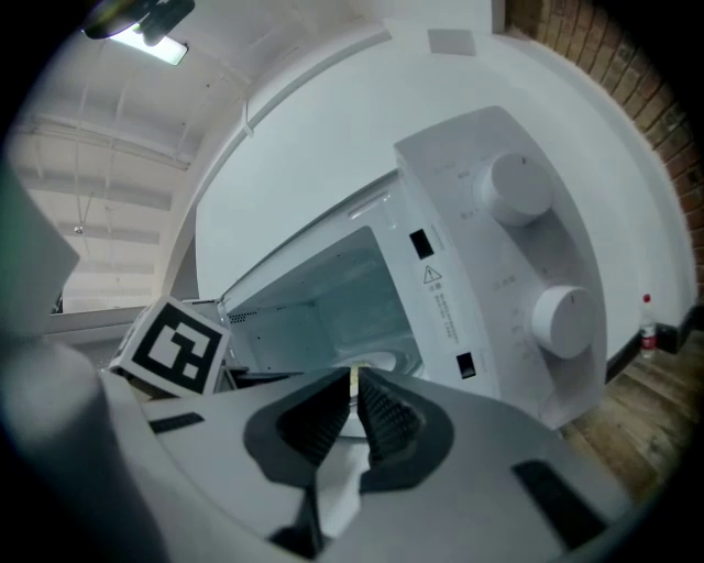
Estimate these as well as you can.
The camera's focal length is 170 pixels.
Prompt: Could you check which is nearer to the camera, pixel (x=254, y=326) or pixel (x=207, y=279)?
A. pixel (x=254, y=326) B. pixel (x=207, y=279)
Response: A

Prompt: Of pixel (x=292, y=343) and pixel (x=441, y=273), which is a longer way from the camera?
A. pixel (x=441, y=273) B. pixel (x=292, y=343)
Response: B

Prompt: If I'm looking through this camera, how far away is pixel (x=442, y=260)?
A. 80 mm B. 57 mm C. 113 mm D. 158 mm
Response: C

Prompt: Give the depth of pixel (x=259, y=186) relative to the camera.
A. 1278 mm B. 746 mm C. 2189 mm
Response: B

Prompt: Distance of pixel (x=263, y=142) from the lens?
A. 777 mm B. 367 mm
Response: A

